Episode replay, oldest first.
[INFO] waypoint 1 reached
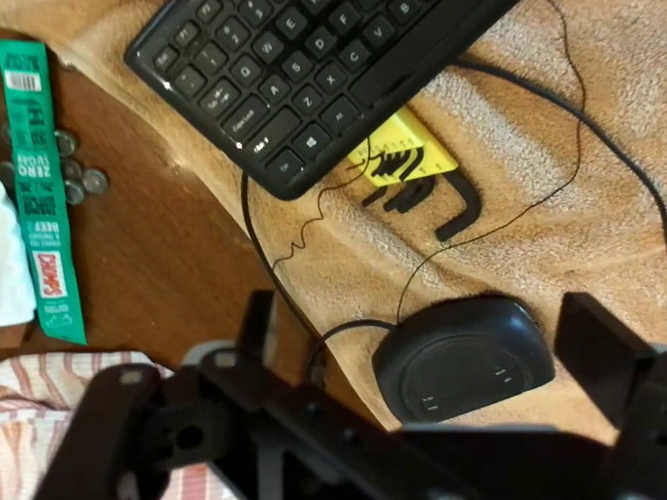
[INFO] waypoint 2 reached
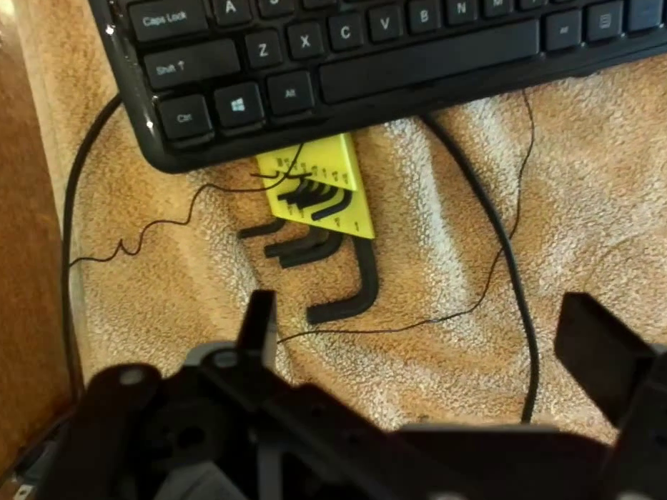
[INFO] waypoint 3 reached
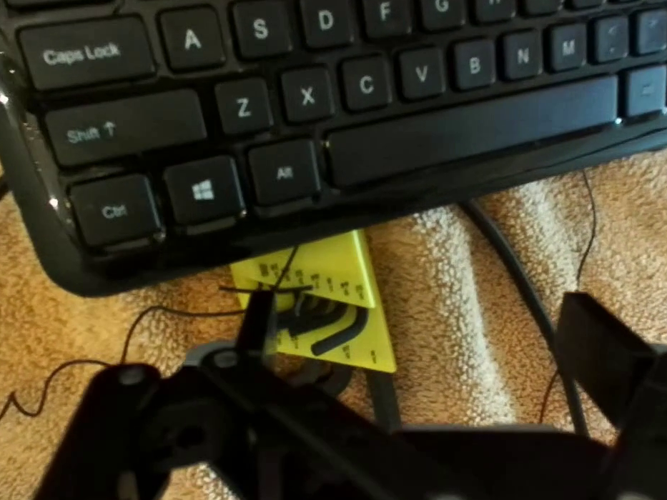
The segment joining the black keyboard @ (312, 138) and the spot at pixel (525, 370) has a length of 15 centimetres.
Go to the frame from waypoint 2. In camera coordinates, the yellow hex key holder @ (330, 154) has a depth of 26 centimetres.
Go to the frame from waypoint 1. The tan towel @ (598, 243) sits 39 centimetres from the camera.
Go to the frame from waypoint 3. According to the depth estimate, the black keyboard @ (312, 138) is 16 centimetres from the camera.
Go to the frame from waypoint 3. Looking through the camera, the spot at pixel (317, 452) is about 8 centimetres away.
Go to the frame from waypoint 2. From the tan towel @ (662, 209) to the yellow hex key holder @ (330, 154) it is 22 centimetres.
